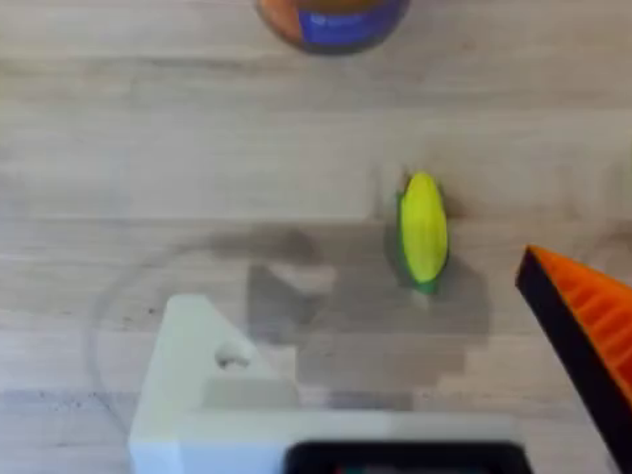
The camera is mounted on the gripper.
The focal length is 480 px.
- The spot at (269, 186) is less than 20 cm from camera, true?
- No.
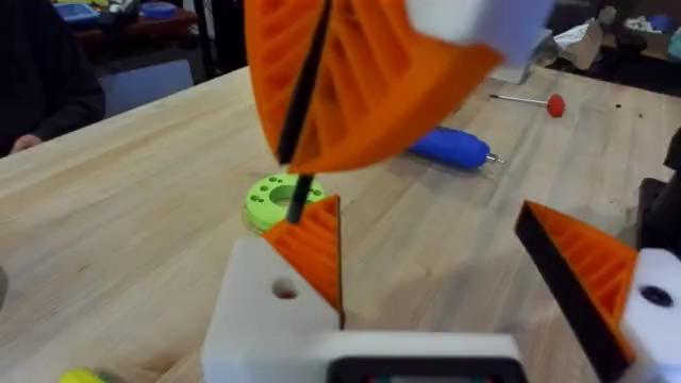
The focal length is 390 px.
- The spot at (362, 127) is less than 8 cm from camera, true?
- No.
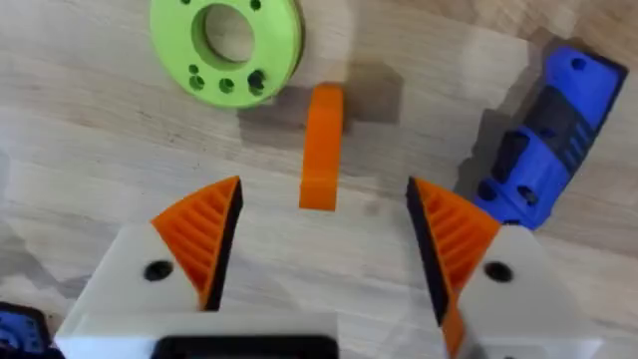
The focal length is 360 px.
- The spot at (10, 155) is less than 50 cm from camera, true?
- Yes.
